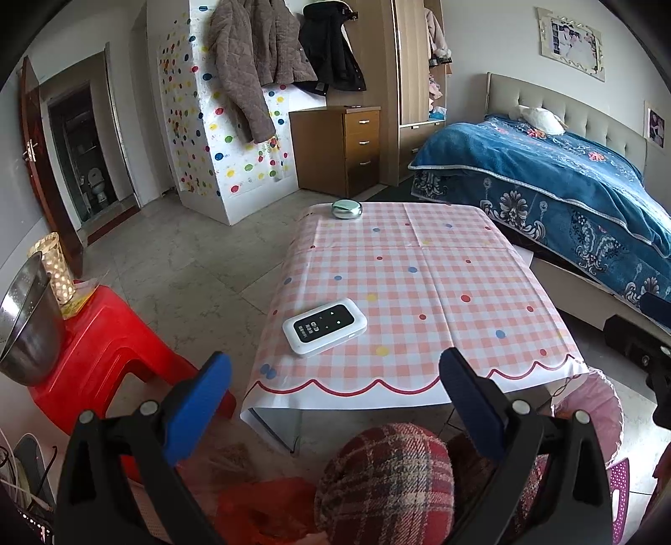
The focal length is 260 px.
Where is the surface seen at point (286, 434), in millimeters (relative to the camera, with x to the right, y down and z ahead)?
(-104, 323, 480)

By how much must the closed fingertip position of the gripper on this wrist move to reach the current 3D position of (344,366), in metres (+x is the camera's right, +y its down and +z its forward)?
(0.011, 0.057, 0.145)

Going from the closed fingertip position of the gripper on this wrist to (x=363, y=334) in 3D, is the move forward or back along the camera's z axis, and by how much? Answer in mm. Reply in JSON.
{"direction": "forward", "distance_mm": 177}

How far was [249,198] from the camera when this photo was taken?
1476 millimetres

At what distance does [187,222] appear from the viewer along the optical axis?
5.274 feet

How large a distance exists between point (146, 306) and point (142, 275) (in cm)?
32.6

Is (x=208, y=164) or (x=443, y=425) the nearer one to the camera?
(x=443, y=425)

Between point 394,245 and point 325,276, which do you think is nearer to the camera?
point 325,276

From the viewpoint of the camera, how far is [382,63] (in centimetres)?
116.2

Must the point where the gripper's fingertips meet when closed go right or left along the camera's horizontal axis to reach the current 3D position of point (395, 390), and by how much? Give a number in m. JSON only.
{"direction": "right", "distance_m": 0.064}

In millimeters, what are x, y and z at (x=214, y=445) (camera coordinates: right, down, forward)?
(-334, 448, 557)

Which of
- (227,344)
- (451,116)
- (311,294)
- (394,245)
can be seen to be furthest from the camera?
(451,116)

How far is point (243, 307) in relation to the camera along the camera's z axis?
0.958m

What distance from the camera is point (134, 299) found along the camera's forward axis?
3.354ft

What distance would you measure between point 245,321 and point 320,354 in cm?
69.0

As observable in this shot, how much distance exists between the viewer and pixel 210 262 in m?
1.196

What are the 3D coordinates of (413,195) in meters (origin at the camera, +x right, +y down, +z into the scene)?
(0.256, -0.286, 0.780)

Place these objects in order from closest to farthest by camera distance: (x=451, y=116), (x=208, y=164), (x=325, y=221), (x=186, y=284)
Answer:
(x=325, y=221)
(x=186, y=284)
(x=208, y=164)
(x=451, y=116)

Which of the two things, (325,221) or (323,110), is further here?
(323,110)

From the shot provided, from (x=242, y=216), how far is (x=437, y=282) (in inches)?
55.20

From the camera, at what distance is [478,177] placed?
605 millimetres

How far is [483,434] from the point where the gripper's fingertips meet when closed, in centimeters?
8.4

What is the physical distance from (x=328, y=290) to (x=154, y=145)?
113.11 inches

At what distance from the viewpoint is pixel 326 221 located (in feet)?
1.739

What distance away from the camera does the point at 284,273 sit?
0.427m

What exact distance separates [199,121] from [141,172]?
1674mm

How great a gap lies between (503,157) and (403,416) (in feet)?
2.409
